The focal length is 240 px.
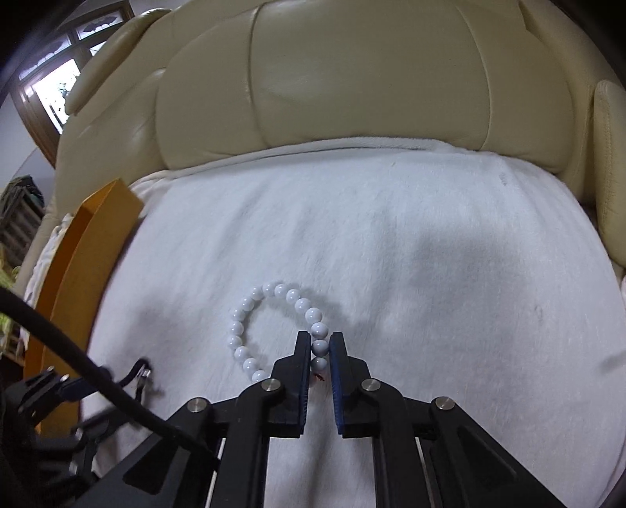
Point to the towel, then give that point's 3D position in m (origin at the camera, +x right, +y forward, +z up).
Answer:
[430, 242], at (0.078, 0.152, 0.023)

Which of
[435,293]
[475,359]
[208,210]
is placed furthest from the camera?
[208,210]

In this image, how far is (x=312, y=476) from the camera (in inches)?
3.78

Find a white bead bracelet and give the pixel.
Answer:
[280, 290]

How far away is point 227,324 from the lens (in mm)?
150

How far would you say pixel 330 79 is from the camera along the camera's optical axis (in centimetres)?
19.5

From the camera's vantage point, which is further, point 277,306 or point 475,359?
point 277,306

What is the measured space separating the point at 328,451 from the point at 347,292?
0.10 m

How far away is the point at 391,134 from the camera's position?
0.22m

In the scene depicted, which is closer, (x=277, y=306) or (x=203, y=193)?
(x=277, y=306)

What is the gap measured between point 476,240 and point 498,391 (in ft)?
0.34

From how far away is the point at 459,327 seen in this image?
0.12m

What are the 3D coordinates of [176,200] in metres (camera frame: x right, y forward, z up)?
(-0.181, 0.261, 0.098)

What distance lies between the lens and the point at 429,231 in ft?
0.52

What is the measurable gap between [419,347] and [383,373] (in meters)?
0.03

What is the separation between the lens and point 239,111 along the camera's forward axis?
23.3 centimetres

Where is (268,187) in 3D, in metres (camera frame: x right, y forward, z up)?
(-0.048, 0.221, 0.087)

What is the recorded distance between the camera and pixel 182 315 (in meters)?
0.16

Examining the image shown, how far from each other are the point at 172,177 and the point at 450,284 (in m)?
0.40
